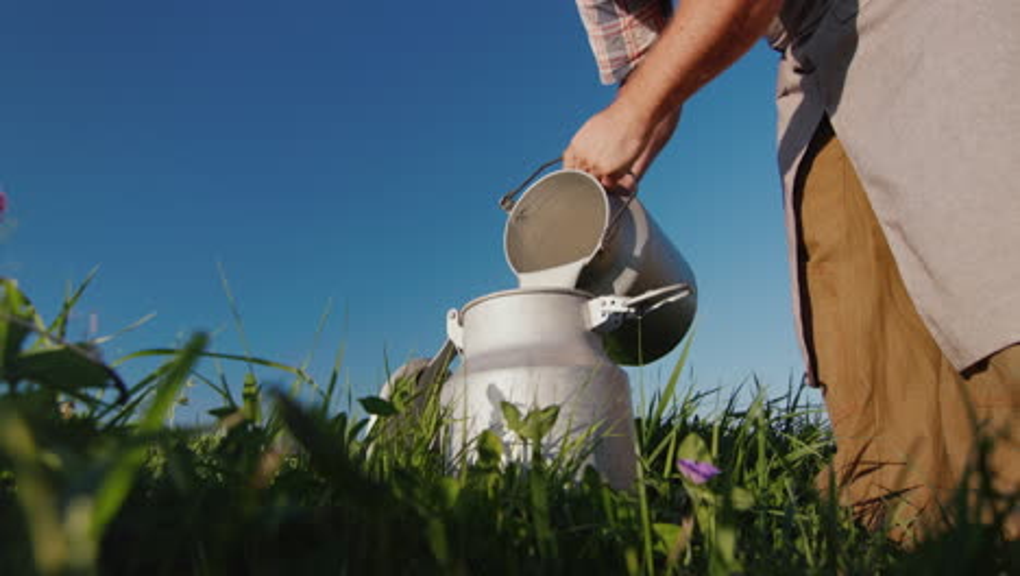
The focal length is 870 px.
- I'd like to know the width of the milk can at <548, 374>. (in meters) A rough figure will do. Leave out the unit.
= 0.3
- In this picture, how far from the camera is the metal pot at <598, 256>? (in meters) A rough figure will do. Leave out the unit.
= 1.5
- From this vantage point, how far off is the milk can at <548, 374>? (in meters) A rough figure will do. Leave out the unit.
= 1.2
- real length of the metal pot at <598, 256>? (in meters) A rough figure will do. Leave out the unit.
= 0.4
